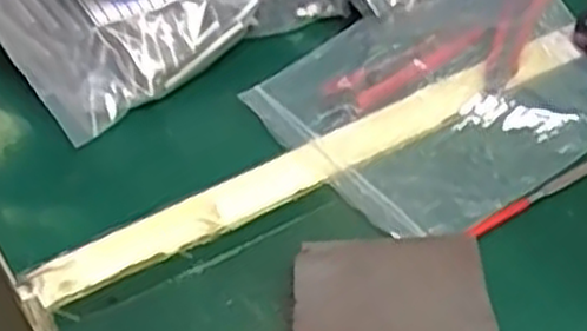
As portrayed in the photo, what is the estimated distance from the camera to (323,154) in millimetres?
476

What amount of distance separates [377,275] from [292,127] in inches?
5.36

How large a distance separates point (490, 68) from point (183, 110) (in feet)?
0.59

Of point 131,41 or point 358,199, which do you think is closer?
point 358,199

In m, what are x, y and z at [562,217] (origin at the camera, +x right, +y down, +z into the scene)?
(0.130, 0.025, 0.435)

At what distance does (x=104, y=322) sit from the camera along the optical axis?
40.1 centimetres

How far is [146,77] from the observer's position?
51.6 centimetres

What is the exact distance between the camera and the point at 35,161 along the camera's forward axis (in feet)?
1.74

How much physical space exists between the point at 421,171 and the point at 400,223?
1.67 inches

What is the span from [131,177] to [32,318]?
0.486 ft

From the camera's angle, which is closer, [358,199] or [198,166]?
[358,199]

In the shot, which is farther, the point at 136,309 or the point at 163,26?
the point at 163,26

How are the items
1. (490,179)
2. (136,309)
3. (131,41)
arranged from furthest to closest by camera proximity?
(131,41)
(490,179)
(136,309)

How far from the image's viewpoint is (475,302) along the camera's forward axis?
0.36 metres

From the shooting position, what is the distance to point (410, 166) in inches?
18.25

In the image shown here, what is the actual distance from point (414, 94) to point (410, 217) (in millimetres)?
97

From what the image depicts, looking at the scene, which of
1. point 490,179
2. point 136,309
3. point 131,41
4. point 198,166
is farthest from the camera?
point 198,166

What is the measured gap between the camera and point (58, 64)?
51.8 cm

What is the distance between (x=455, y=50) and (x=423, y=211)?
13.1cm

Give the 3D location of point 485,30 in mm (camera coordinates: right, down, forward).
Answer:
(114, -81, 544)

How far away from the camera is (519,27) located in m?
0.54

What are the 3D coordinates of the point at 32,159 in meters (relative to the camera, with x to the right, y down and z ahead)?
(-0.147, -0.003, 0.528)

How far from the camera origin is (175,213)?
1.484 ft
